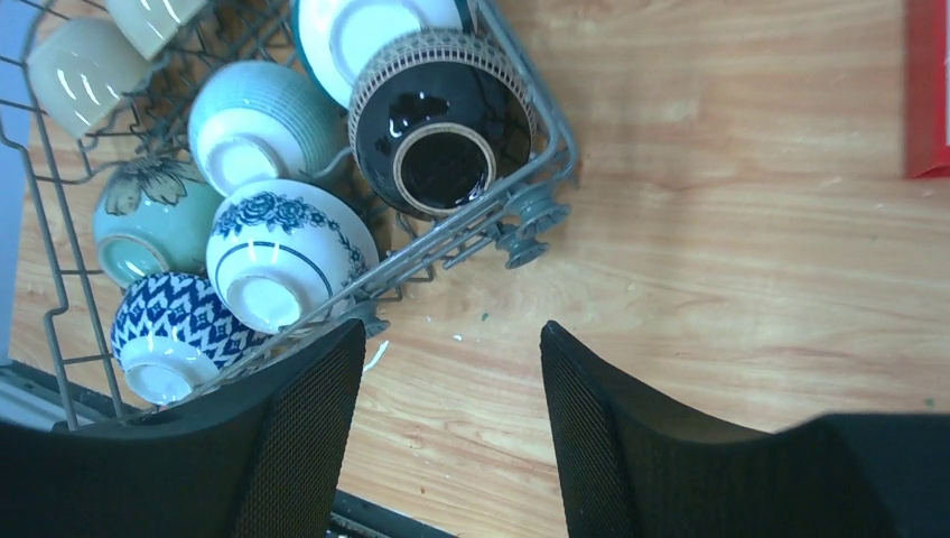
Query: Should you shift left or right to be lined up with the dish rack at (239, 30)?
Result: Compared with the jaws, the dish rack at (239, 30) is off to the left.
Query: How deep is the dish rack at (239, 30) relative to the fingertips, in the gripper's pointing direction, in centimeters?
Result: The fingertips would draw even with the dish rack at (239, 30) after a forward move of 36.2 cm.
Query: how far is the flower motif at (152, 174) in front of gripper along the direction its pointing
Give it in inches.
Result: Looking down the gripper's axis, the fingertips are behind the flower motif at (152, 174) by 7.8 in.
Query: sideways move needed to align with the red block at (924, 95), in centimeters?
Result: The side-to-side move that centers the gripper on the red block at (924, 95) is 21.3 cm to the right.
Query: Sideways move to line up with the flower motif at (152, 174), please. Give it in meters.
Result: Taken left-right from the claw, the flower motif at (152, 174) is located 0.229 m to the left.
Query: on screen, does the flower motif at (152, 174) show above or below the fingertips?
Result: The flower motif at (152, 174) appears above the fingertips in the photo.
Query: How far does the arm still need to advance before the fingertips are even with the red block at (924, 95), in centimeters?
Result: Only counting the approach direction, the red block at (924, 95) is forward of the fingertip plane by 12.1 cm.
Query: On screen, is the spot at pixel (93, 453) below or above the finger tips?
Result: The spot at pixel (93, 453) appears below the finger tips in the image.
